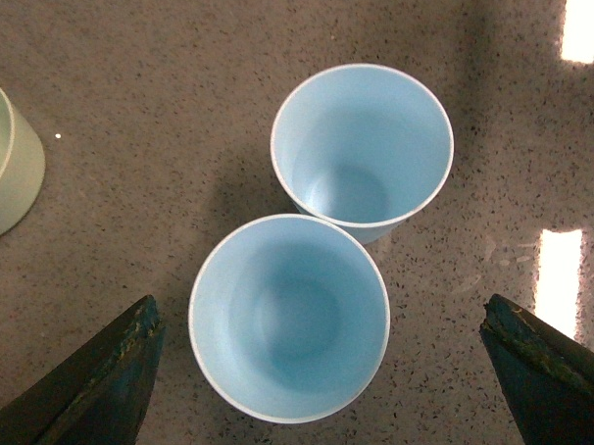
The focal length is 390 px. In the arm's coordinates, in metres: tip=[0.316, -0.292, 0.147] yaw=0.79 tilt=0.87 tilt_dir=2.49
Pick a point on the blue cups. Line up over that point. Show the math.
Blue cups: pixel (290, 316)
Going straight down, the gripper lands at: (322, 330)
Offset right in the image ≈ -0.018 m
Offset up in the image ≈ 0.007 m
Image right, in the arm's axes = (cos(yaw), sin(yaw)) = (cos(0.79), sin(0.79)) = (0.704, 0.710)
Image up, in the arm's axes = (-sin(yaw), cos(yaw)) = (-0.710, 0.704)
Move = offset right * image right + offset up * image up = -0.018 * (0.704, 0.710) + 0.007 * (-0.710, 0.704) = (-0.018, -0.008) m
New position = tip + move = (0.316, -0.292) + (-0.018, -0.008) = (0.298, -0.300) m
Length of the move = sqrt((-0.018)^2 + (-0.008)^2) = 0.01970 m
Lined up already (within 0.02 m)? 0.01970 < 0.02, so yes
